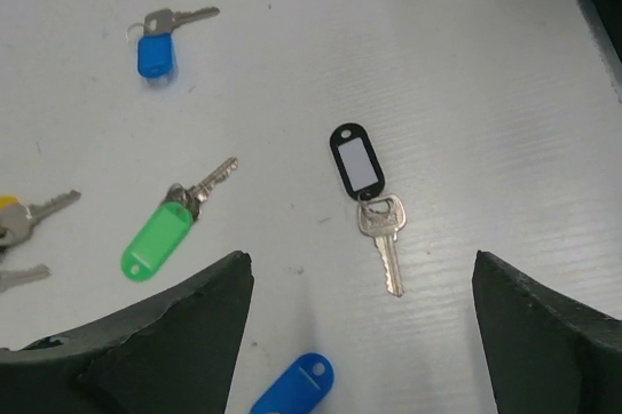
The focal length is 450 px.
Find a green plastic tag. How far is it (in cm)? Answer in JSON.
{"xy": [168, 225], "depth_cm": 25.0}
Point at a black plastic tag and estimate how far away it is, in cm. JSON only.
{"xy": [352, 146], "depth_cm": 25.1}
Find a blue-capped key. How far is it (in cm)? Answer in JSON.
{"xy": [155, 54], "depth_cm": 28.6}
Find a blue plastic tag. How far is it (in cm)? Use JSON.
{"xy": [302, 385], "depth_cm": 21.2}
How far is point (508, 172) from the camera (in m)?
0.235
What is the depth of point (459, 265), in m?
0.223
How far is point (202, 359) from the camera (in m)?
0.105
